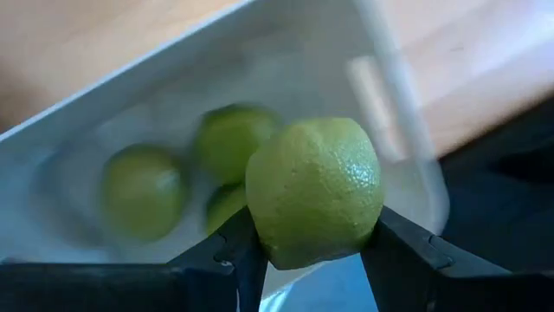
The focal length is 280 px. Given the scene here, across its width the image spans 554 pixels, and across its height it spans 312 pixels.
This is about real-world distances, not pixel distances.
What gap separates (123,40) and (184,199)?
110mm

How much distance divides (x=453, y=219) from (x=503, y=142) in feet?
0.261

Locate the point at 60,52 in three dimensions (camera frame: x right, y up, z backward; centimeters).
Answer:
(-13.1, 6.4, -16.6)

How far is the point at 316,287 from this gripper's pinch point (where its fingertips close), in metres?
0.178

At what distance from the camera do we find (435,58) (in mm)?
208

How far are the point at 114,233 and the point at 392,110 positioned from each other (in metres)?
0.227

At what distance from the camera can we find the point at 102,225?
0.655ft

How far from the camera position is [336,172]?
0.073 meters

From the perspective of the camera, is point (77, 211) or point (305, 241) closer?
point (305, 241)

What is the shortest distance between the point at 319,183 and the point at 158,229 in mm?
140

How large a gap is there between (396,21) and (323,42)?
55 millimetres

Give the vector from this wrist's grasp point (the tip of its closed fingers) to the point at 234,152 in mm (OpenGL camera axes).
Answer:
(-37, 23, -59)

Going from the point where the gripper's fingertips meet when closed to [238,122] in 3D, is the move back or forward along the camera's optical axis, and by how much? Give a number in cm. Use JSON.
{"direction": "forward", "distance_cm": 5.6}

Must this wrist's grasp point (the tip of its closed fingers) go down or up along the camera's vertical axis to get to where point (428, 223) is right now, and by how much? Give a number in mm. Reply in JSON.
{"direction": "down", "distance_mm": 40}

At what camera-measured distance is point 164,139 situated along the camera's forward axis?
190mm

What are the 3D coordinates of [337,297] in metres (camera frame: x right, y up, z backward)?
(0.055, -0.131, -0.264)

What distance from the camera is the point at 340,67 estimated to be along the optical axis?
0.198 meters

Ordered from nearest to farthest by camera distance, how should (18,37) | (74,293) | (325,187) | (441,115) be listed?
(74,293)
(325,187)
(18,37)
(441,115)

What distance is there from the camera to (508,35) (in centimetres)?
21.2

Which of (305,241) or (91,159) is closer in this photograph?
(305,241)

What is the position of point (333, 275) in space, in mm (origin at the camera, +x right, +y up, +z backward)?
(50, -106, -255)

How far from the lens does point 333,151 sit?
0.075 meters

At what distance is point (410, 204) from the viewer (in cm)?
24.6

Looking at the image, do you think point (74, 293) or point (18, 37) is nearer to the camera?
point (74, 293)

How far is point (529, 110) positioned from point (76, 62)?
1.132 ft

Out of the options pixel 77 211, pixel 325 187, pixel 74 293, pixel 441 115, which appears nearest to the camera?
pixel 74 293

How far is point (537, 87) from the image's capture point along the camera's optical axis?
0.232 meters
